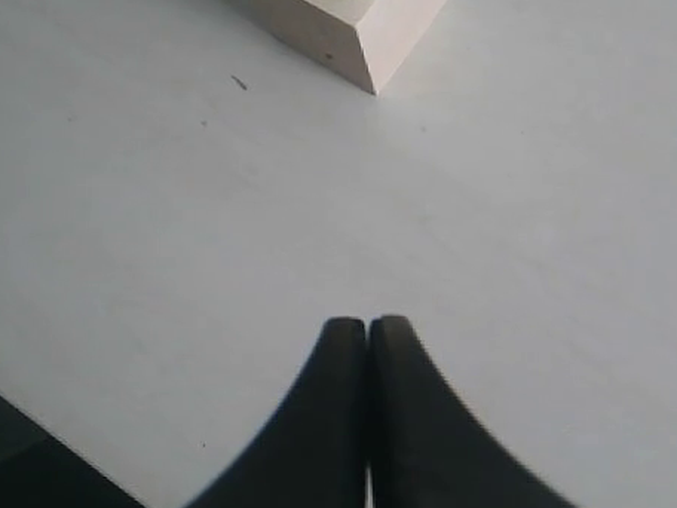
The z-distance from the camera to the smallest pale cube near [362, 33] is 0.359 m.
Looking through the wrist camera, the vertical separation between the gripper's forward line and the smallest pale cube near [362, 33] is 0.011 m up.
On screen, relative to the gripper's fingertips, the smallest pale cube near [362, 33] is higher.
